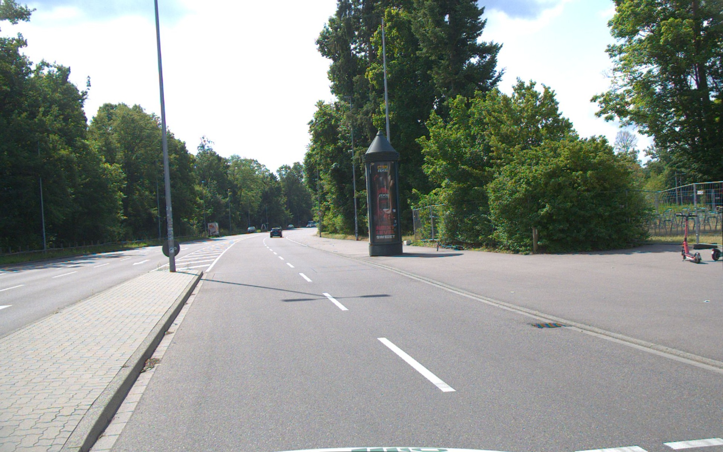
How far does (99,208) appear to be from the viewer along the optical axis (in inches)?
2451

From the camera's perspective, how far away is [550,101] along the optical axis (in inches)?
1014

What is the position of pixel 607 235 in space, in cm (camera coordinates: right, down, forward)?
(839, 42, 2121)

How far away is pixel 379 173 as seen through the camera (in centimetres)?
2714

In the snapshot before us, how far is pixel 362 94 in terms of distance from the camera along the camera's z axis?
54403 mm

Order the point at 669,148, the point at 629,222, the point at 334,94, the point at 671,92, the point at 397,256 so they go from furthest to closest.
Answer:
the point at 334,94, the point at 669,148, the point at 671,92, the point at 397,256, the point at 629,222

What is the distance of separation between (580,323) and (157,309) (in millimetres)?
7426

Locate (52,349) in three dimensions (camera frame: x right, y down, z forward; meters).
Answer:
(-4.02, 1.55, 7.77)

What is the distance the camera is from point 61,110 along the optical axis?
47578 mm

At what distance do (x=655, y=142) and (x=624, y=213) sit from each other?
31.0 m

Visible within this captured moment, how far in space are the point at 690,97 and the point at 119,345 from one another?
142 feet

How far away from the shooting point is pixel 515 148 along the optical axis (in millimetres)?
25036

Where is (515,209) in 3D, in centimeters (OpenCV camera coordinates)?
(569, -48, 2332)

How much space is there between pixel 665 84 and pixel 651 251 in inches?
1246

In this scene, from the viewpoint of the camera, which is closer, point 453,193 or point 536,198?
point 536,198

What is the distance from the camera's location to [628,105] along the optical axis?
48.9 m

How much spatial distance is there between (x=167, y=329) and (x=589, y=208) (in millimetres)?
16381

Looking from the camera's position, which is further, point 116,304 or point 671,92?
point 671,92

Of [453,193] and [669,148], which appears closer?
[453,193]

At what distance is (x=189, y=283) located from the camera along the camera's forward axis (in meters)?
16.9

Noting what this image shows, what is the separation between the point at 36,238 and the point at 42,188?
5.61 meters

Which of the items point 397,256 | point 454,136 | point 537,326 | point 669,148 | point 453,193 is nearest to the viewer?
point 537,326

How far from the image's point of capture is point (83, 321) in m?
10.0
